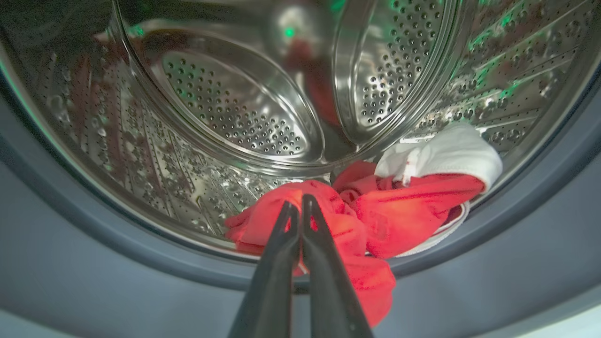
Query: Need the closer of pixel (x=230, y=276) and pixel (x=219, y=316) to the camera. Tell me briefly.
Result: Pixel (x=219, y=316) is in front.
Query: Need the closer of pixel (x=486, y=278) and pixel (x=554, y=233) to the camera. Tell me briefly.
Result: Pixel (x=554, y=233) is in front.
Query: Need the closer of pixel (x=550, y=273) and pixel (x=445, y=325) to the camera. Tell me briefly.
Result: Pixel (x=550, y=273) is in front.
